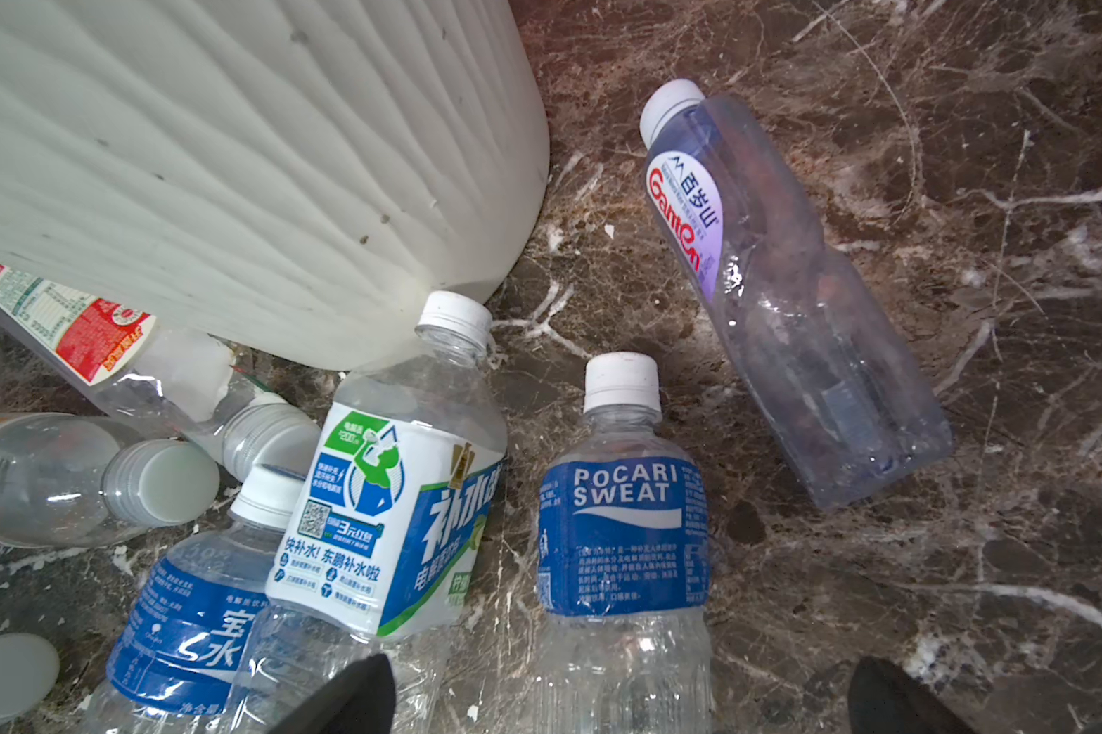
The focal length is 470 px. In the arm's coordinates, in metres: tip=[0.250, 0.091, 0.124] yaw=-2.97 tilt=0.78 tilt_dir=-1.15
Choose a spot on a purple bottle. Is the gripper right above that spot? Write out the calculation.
Purple bottle: at (789, 293)
Going straight down, the gripper lands at: (655, 641)
Error right in the picture: about 0.051 m
Error up in the picture: about 0.108 m
Picture right, in the arm's axes = (cos(yaw), sin(yaw)) = (cos(-2.97), sin(-2.97)) = (-0.985, -0.171)
Picture up, in the arm's axes = (-sin(yaw), cos(yaw)) = (0.171, -0.985)
Move = error right * picture right + error up * picture up = 0.051 * (-0.985, -0.171) + 0.108 * (0.171, -0.985) = (-0.032, -0.115) m
New position = tip + move = (0.250, 0.091) + (-0.032, -0.115) = (0.218, -0.024) m
Distance to move = sqrt((-0.032)^2 + (-0.115)^2) = 0.119 m
Lined up (within 0.02 m)? 0.119 >= 0.02, so no
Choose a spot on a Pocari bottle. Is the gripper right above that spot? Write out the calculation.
Pocari bottle: at (624, 536)
Going straight down, the gripper lands at: (655, 641)
Error right in the picture: about -0.009 m
Error up in the picture: about 0.030 m
Picture right, in the arm's axes = (cos(yaw), sin(yaw)) = (cos(-2.97), sin(-2.97)) = (-0.985, -0.171)
Picture up, in the arm's axes = (-sin(yaw), cos(yaw)) = (0.171, -0.985)
Move = error right * picture right + error up * picture up = -0.009 * (-0.985, -0.171) + 0.030 * (0.171, -0.985) = (0.014, -0.028) m
New position = tip + move = (0.250, 0.091) + (0.014, -0.028) = (0.264, 0.063) m
Distance to move = sqrt(0.014^2 + (-0.028)^2) = 0.031 m
Lined up (within 0.02 m)? 0.031 >= 0.02, so no
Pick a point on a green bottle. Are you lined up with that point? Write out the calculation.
Green bottle: at (393, 505)
Going straight down, the gripper lands at: (655, 641)
Error right in the picture: about -0.094 m
Error up in the picture: about 0.042 m
Picture right, in the arm's axes = (cos(yaw), sin(yaw)) = (cos(-2.97), sin(-2.97)) = (-0.985, -0.171)
Picture up, in the arm's axes = (-sin(yaw), cos(yaw)) = (0.171, -0.985)
Move = error right * picture right + error up * picture up = -0.094 * (-0.985, -0.171) + 0.042 * (0.171, -0.985) = (0.100, -0.025) m
New position = tip + move = (0.250, 0.091) + (0.100, -0.025) = (0.350, 0.066) m
Distance to move = sqrt(0.100^2 + (-0.025)^2) = 0.103 m
Lined up (within 0.02 m)? 0.103 >= 0.02, so no
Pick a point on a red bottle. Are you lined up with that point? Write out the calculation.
Red bottle: at (72, 323)
Going straight down, the gripper lands at: (655, 641)
Error right in the picture: about -0.283 m
Error up in the picture: about 0.131 m
Picture right, in the arm's axes = (cos(yaw), sin(yaw)) = (cos(-2.97), sin(-2.97)) = (-0.985, -0.171)
Picture up, in the arm's axes = (-sin(yaw), cos(yaw)) = (0.171, -0.985)
Move = error right * picture right + error up * picture up = -0.283 * (-0.985, -0.171) + 0.131 * (0.171, -0.985) = (0.301, -0.081) m
New position = tip + move = (0.250, 0.091) + (0.301, -0.081) = (0.551, 0.010) m
Distance to move = sqrt(0.301^2 + (-0.081)^2) = 0.312 m
Lined up (within 0.02 m)? 0.312 >= 0.02, so no
